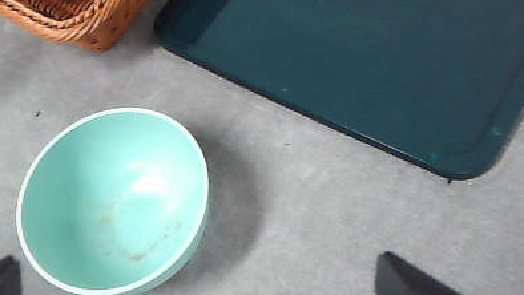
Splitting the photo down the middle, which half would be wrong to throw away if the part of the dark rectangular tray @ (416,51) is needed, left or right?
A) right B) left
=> A
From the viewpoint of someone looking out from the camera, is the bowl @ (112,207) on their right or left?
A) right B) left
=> B
